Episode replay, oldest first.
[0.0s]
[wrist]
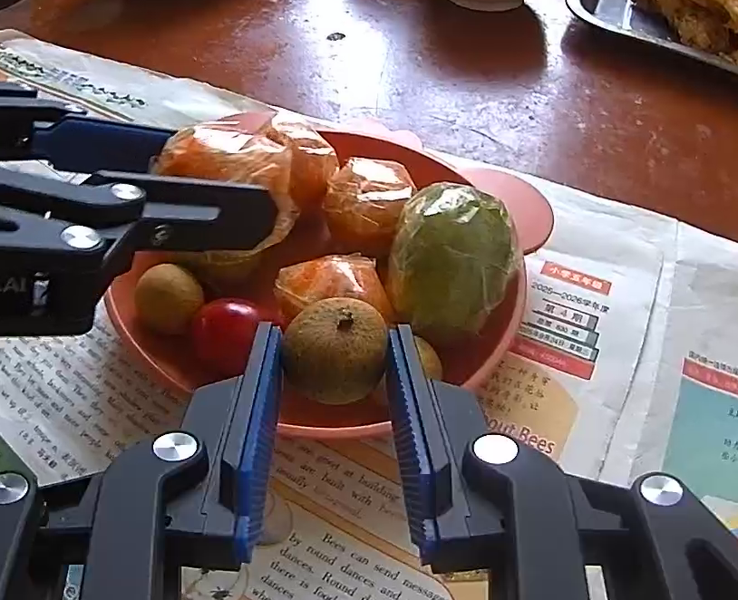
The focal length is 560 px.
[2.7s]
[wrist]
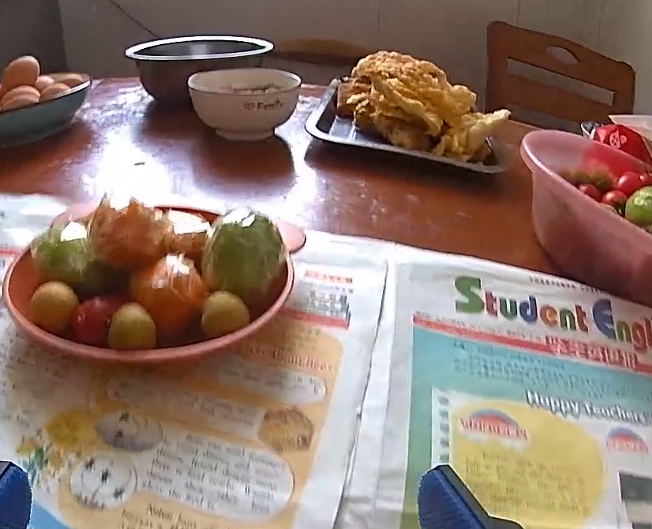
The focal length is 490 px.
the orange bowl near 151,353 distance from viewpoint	0.191 m
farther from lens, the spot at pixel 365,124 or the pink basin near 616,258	the spot at pixel 365,124
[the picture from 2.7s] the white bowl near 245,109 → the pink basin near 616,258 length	0.337 m
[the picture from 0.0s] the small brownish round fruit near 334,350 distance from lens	0.119 m
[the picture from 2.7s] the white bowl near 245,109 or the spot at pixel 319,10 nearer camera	the white bowl near 245,109
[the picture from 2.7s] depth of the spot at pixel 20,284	0.226 m
